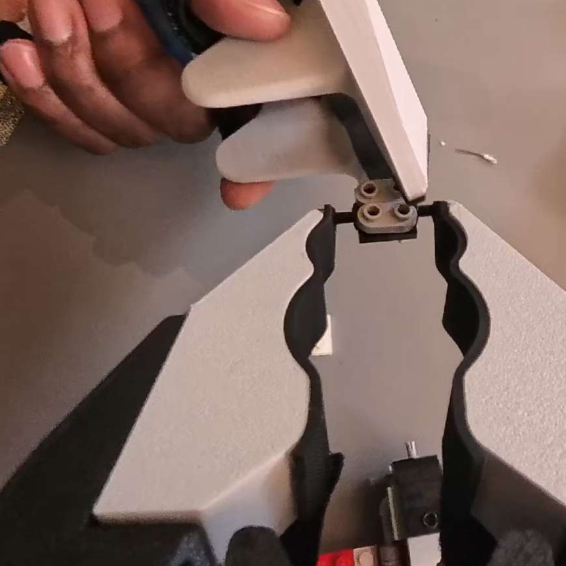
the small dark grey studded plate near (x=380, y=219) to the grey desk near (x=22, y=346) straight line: 15 cm
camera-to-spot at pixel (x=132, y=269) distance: 23 cm
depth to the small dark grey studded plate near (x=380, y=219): 14 cm
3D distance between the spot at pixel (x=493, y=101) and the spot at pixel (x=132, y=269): 20 cm
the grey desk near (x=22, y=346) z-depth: 22 cm
